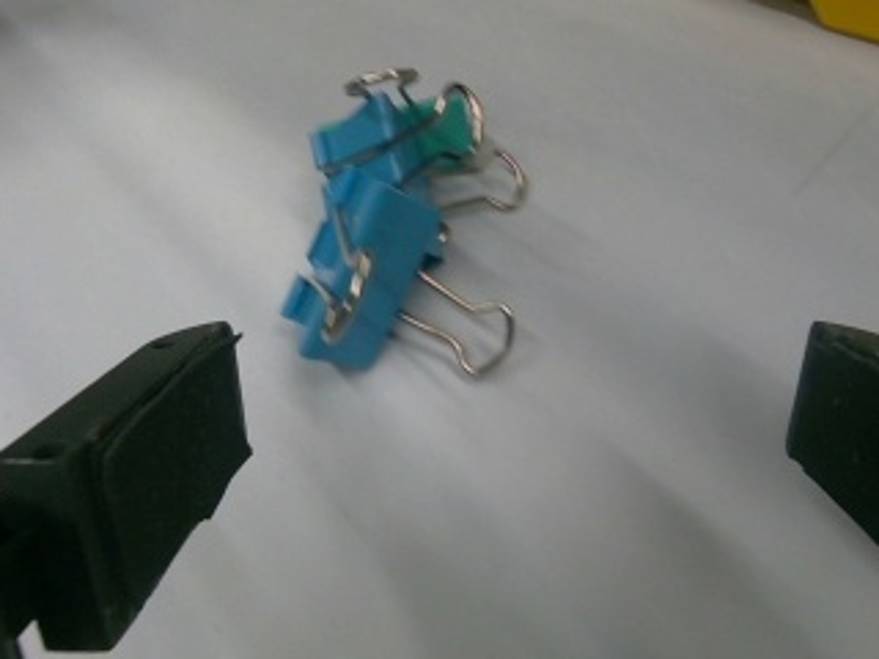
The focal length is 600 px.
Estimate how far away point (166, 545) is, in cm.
7.3
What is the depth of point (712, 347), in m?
0.138
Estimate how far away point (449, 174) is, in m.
0.179
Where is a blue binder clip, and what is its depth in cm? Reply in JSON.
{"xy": [374, 237], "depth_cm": 13.9}
